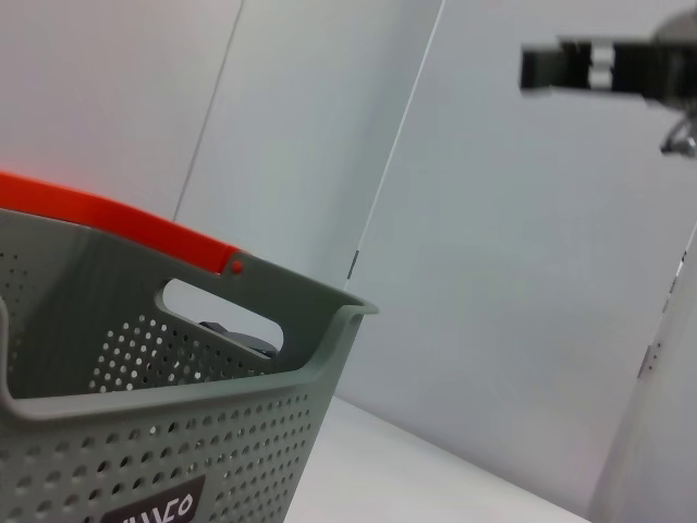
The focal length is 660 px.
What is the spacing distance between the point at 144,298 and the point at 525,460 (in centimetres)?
53.7

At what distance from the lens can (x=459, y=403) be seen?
0.85 m

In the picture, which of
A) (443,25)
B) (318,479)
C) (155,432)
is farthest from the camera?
(443,25)

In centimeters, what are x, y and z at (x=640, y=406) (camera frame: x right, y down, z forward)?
(34.3, 16.2, 76.9)

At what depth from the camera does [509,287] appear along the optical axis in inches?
32.72

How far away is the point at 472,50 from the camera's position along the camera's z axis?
2.836 ft

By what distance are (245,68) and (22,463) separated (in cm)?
46.9

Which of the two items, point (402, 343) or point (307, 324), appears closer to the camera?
point (307, 324)

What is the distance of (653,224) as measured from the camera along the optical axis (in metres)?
0.77

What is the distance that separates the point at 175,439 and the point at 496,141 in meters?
0.69

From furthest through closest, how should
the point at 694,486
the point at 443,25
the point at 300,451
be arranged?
the point at 443,25, the point at 694,486, the point at 300,451

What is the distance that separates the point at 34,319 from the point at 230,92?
256 millimetres

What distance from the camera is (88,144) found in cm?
48.4

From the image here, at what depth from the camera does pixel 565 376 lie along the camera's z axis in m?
0.80

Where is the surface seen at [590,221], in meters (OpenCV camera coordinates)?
(0.298, -0.053, 0.798)

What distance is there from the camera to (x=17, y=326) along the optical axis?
1.528 ft

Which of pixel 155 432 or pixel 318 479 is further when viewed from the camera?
pixel 318 479

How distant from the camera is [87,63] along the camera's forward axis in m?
0.46

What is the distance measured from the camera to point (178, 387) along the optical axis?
24.2 centimetres

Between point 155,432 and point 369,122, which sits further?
point 369,122

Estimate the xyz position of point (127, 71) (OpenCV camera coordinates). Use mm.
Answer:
(-157, -144, 493)

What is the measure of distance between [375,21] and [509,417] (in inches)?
19.79

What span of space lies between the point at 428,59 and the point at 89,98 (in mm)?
532
